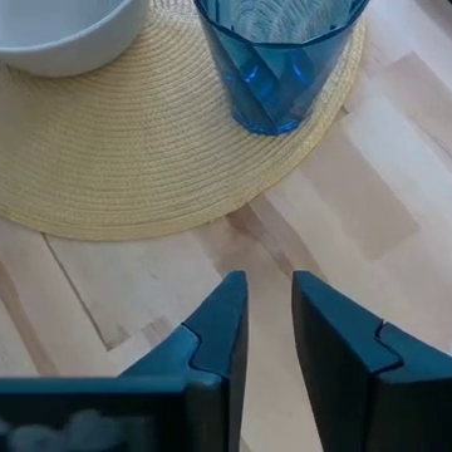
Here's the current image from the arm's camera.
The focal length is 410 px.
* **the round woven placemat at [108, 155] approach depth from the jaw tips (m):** 0.20
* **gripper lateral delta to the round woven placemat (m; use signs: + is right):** -0.11
